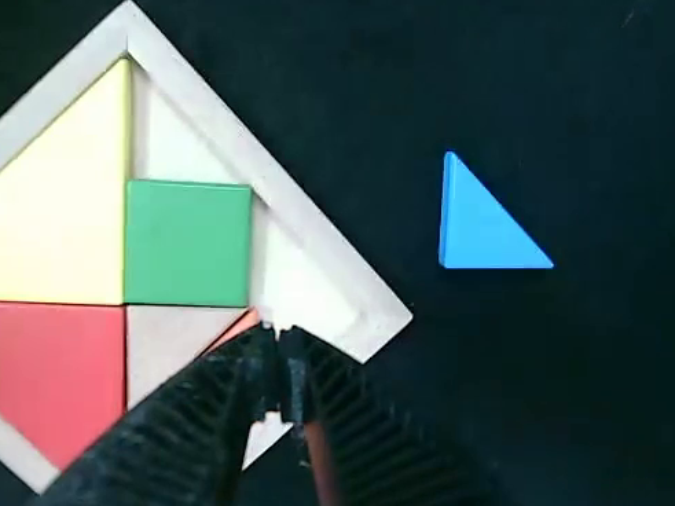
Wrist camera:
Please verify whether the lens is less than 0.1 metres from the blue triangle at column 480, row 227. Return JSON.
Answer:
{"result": false}
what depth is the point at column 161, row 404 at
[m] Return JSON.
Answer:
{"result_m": 0.104}
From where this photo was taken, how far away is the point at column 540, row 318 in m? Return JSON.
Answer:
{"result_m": 0.203}
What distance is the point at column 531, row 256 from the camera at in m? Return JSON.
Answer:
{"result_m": 0.191}
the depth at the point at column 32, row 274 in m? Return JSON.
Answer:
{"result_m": 0.178}
